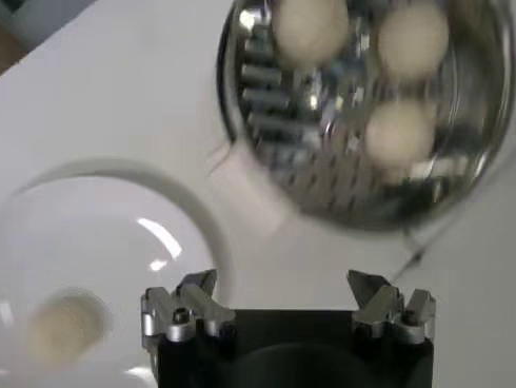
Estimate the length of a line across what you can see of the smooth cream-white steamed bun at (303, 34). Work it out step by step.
True size ≈ 7.0 cm
Edges: (274, 34), (348, 34)
Size in the image = 348 − 274 = 74 px
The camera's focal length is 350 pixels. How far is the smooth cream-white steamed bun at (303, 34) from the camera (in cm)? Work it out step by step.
Depth = focal length × true size / size in the image = 350 × 7.0 / 74 = 33.1 cm
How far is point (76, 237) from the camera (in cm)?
44.9
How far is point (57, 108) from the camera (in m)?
0.434
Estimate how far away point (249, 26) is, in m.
0.335
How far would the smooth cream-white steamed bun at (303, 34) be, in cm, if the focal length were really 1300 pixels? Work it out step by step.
Depth = focal length × true size / size in the image = 1300 × 7.0 / 74 = 123.0 cm
